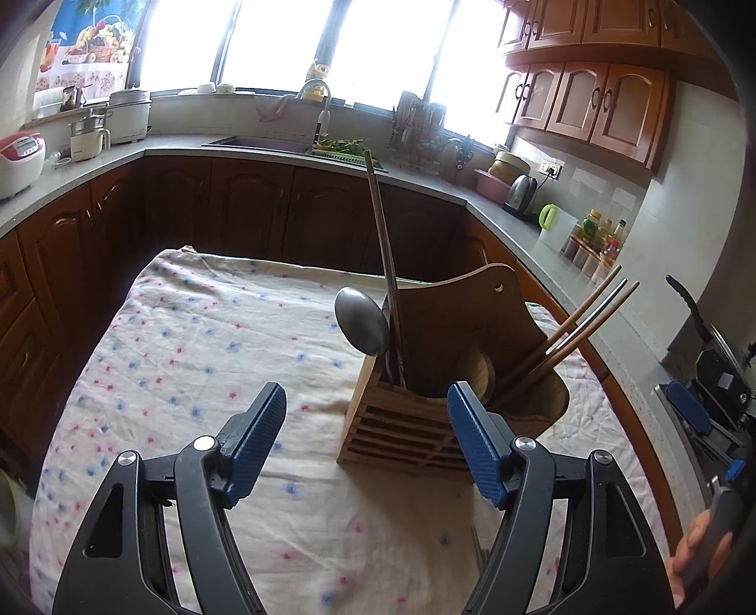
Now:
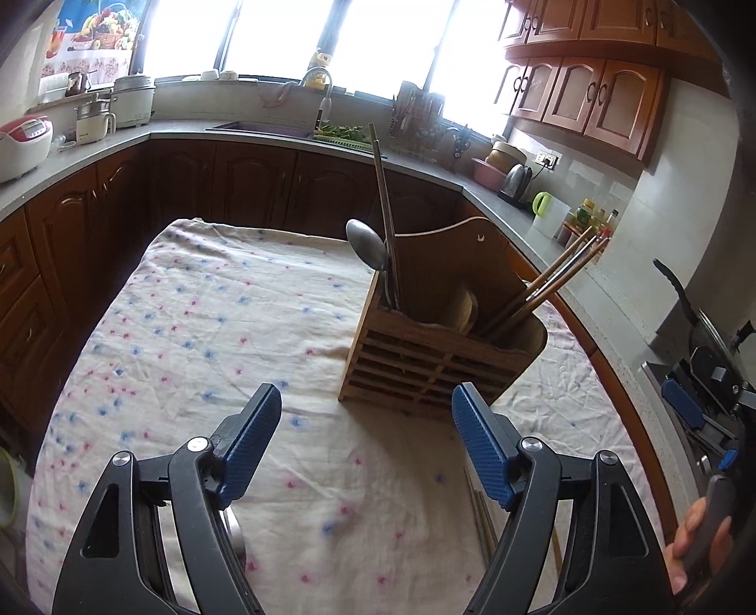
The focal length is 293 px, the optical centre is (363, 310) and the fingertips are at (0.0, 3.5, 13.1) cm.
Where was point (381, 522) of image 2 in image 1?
[382, 589]
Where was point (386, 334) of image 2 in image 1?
[388, 410]
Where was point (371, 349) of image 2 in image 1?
[371, 422]
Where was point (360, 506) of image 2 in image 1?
[360, 575]
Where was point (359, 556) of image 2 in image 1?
out of view
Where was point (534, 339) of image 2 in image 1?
[555, 401]
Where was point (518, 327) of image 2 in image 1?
[536, 385]
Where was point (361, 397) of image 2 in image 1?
[361, 461]
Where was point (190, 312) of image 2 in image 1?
[176, 361]
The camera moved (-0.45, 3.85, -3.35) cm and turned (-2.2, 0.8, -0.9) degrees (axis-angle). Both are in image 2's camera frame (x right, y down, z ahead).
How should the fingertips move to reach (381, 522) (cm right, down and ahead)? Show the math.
Match in image 1: (382, 589)
Lens distortion: too large to triangulate
Depth ≈ 18.5 cm
Right of the camera ≈ 1.4 cm
Down from the camera ≈ 16.6 cm
From the fingertips = (right, down, depth) − fingertips = (1.4, 16.6, 18.5) − (0.0, 3.5, 13.1) = (1.4, 13.1, 5.4) cm
Between the fingers? no
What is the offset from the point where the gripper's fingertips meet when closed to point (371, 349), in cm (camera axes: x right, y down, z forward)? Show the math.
Match in image 1: (371, 422)
Lens distortion: too large to triangulate
Depth ≈ 22.3 cm
Right of the camera = (x − centre x) × depth ÷ focal length = (371 − 363) × 22.3 ÷ 293 = 0.6 cm
Down from the camera = (y − centre y) × depth ÷ focal length = (349 − 310) × 22.3 ÷ 293 = 3.0 cm
From the fingertips = (right, down, depth) − fingertips = (0.6, 3.0, 22.3) − (0.0, 3.5, 13.1) = (0.6, -0.5, 9.2) cm
Between the fingers? no
